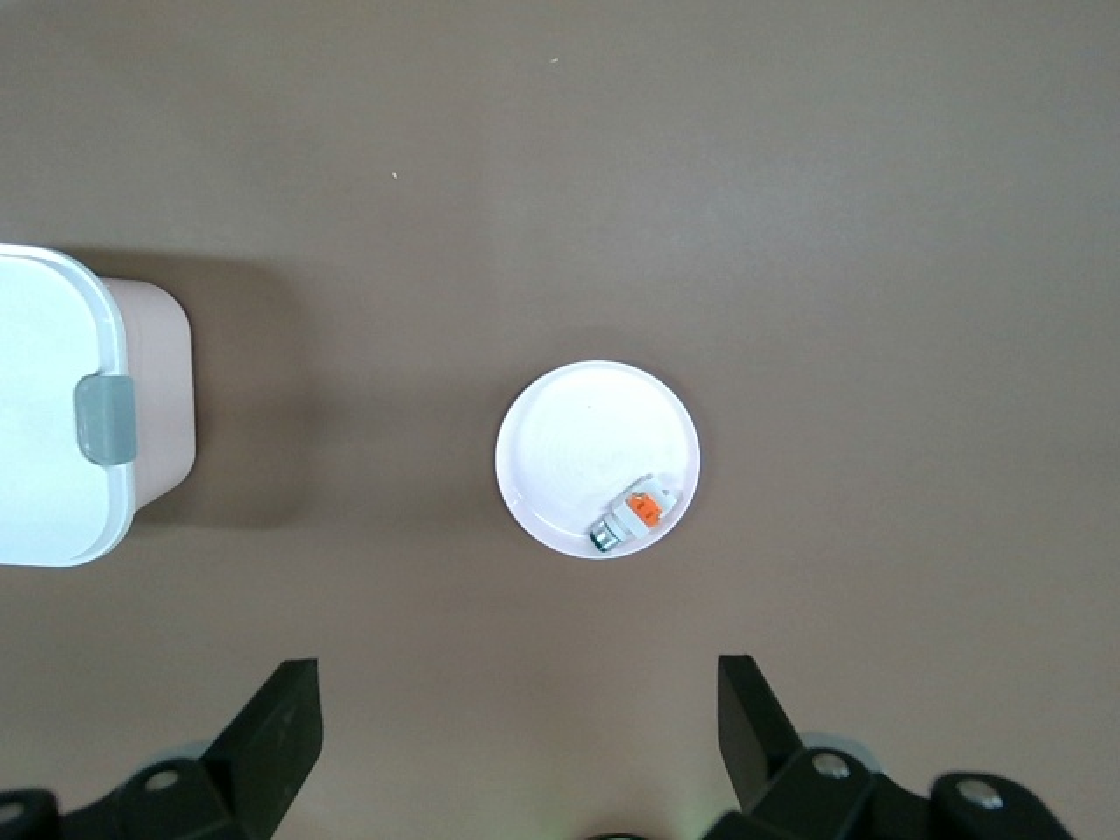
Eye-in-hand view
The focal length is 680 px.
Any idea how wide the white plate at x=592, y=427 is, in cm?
18.3 cm
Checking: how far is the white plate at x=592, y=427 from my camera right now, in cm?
61.8 cm
